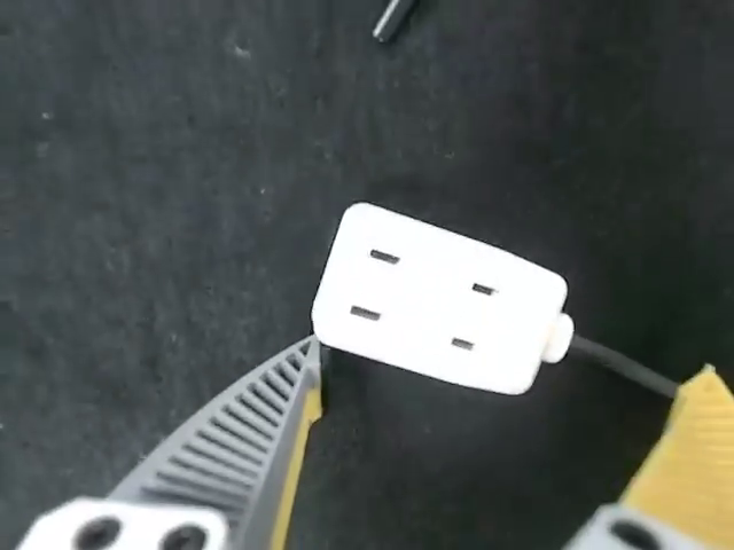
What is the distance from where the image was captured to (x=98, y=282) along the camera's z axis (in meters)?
0.121

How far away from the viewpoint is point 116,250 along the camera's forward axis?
120 millimetres

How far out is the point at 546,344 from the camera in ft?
0.366

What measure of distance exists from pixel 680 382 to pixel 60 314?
15.2 cm

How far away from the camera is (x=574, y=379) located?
0.130 meters

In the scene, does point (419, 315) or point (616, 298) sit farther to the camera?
point (616, 298)

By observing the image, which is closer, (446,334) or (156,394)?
(446,334)

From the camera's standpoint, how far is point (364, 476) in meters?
0.133

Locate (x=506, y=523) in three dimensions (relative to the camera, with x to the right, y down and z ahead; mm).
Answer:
(39, 66, 137)

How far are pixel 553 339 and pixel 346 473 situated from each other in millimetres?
61

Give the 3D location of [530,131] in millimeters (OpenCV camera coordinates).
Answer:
(40, -32, 119)

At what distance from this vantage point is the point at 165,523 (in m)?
0.071

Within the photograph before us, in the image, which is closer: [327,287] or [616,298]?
[327,287]

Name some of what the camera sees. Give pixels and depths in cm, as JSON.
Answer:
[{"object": "white outlet block", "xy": [442, 308], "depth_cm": 10.5}]

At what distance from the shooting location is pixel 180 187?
11.8 cm

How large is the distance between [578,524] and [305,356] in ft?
0.288

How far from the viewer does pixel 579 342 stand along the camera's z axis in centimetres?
12.8

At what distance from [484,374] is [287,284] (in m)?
0.049
